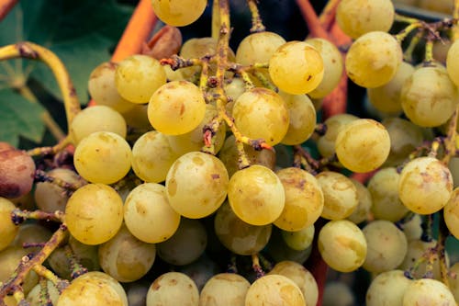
what is distance between the spot at pixel x=330, y=194 and the green grape near x=196, y=185
In metres, please. Number only. Answer: 0.047
depth of the green grape near x=196, y=185
In metres, please. Number only. Answer: 0.222
How far is the spot at pixel x=156, y=189 from where the picture was taken? In metres, please. Number only. Answer: 0.238
Estimate depth: the spot at pixel x=73, y=206. In metres, please. Number only. Answer: 0.240
